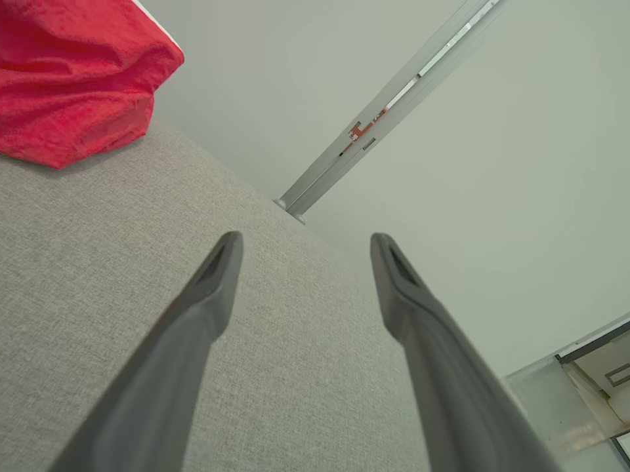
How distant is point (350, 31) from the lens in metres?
0.605

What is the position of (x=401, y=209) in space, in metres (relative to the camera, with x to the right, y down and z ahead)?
(0.214, -0.067, 0.807)

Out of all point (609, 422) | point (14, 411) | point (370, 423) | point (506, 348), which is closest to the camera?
point (14, 411)

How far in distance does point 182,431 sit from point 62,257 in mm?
197

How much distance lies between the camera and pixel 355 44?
61.7 cm

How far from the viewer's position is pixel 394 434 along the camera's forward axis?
0.315 meters

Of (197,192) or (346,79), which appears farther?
(346,79)

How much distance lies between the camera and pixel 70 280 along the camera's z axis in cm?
19.3

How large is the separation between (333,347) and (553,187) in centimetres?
73.7

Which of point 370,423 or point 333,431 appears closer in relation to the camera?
point 333,431

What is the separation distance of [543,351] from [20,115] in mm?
1373

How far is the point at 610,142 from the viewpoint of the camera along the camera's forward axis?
0.715 metres

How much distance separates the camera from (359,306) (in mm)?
432

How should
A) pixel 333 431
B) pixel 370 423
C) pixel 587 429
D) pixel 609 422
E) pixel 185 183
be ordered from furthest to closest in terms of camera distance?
pixel 609 422 > pixel 587 429 > pixel 185 183 > pixel 370 423 > pixel 333 431

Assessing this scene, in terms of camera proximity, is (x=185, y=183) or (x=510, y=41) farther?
(x=510, y=41)

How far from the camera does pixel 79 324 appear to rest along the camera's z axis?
0.598 feet

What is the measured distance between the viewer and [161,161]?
0.337 meters

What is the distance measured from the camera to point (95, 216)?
23.4 cm

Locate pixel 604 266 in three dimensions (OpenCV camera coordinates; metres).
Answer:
(0.792, 0.083, 0.899)

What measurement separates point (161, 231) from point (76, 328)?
0.357 feet

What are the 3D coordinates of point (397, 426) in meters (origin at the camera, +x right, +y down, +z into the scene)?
(0.081, 0.189, 0.325)

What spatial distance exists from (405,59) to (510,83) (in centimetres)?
22.2

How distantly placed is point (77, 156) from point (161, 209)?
0.078 m
